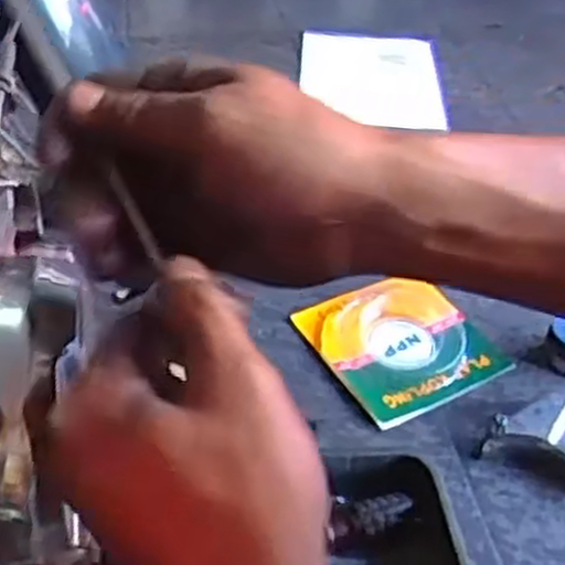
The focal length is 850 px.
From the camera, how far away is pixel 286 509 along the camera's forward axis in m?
0.25

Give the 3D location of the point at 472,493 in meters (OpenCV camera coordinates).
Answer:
(0.172, 0.190, 0.817)

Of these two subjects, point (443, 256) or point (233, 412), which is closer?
point (233, 412)

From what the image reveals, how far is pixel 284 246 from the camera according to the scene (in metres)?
0.33

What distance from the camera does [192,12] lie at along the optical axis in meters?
1.53

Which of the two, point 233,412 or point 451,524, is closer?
point 233,412

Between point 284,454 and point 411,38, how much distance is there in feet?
4.27

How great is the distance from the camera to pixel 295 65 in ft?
4.83

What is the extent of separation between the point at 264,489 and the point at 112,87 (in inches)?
6.23

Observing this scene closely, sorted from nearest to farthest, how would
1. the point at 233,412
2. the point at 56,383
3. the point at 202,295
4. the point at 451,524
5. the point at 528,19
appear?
the point at 233,412 < the point at 202,295 < the point at 56,383 < the point at 451,524 < the point at 528,19

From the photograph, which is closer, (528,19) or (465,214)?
(465,214)

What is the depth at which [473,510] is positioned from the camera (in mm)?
807

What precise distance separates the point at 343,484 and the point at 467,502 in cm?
11.8

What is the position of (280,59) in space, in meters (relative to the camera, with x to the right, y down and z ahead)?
(-0.004, -0.399, 1.476)

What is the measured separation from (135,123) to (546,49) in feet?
4.29

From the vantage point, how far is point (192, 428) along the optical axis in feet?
0.83

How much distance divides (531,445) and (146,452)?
65.1cm

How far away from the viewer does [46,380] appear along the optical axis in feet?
1.07

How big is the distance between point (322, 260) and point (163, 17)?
131.6 cm

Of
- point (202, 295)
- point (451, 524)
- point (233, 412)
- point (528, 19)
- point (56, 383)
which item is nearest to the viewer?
point (233, 412)

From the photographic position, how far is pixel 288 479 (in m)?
0.25

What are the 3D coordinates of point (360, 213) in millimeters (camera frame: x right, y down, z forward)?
(28, -26, 309)

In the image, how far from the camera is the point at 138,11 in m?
1.53
